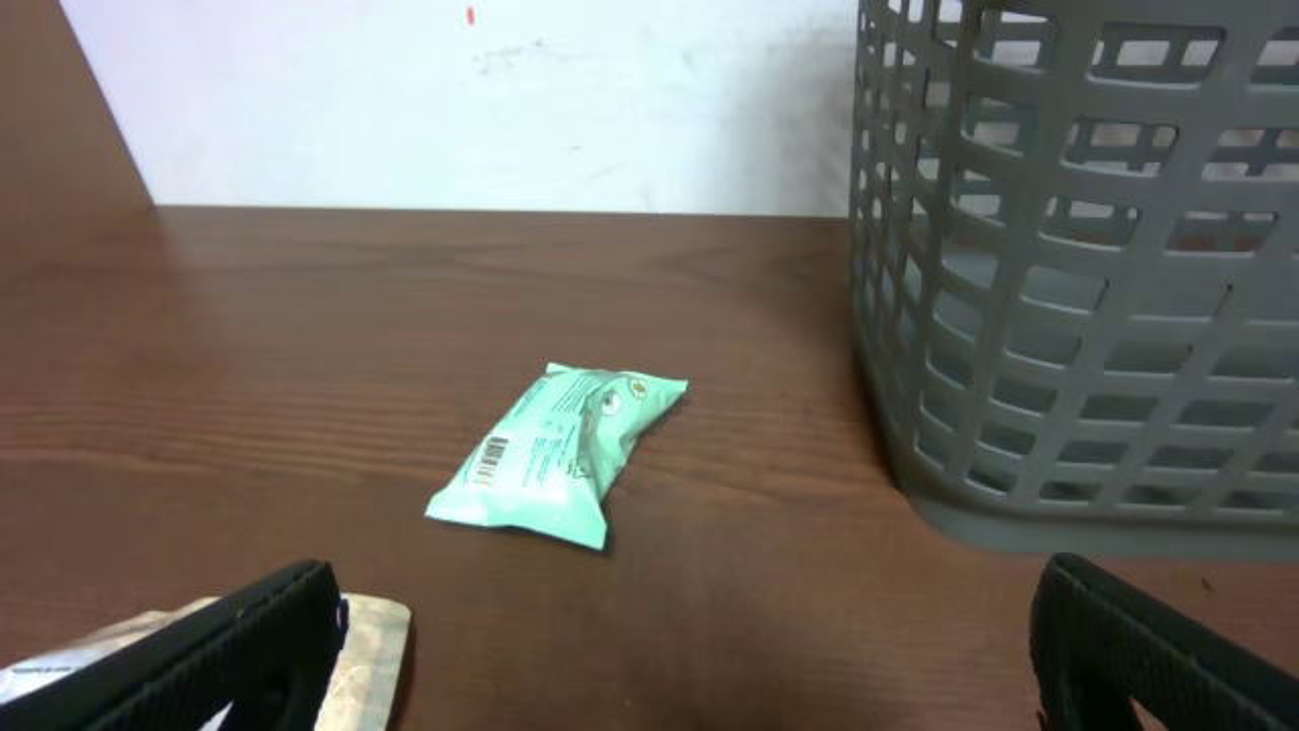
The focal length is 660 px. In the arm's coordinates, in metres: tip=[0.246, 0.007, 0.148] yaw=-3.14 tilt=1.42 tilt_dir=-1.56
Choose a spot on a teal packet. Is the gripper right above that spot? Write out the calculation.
Teal packet: pixel (534, 478)
Going straight down, the gripper lands: below the picture
Gap right in the picture: about -0.054 m
Gap up in the picture: about 0.152 m
Picture right, in the arm's axes = (cos(yaw), sin(yaw)) = (cos(-3.14), sin(-3.14)) = (-1.000, -0.002)
Picture up, in the arm's axes = (-sin(yaw), cos(yaw)) = (0.002, -1.000)
Move = gap right * picture right + gap up * picture up = -0.054 * (-1.000, -0.002) + 0.152 * (0.002, -1.000) = (0.054, -0.152) m
Target = tip + move = (0.246, 0.007) + (0.054, -0.152) = (0.300, -0.145) m
Length of the move = sqrt(0.054^2 + (-0.152)^2) = 0.161 m
Lined up (within 0.02 m)? 0.161 >= 0.02, so no
